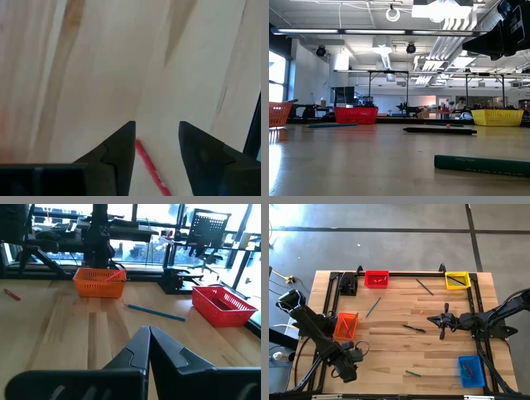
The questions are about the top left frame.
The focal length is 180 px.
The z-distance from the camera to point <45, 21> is 6.6 in.
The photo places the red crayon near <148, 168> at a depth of 7.6 in.
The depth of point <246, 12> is 7.5 in.
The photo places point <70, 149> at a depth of 7.1 in.
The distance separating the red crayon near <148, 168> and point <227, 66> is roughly 5.8 in.
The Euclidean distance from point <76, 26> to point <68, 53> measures 1.1 in.
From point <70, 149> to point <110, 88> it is 2.9 in.
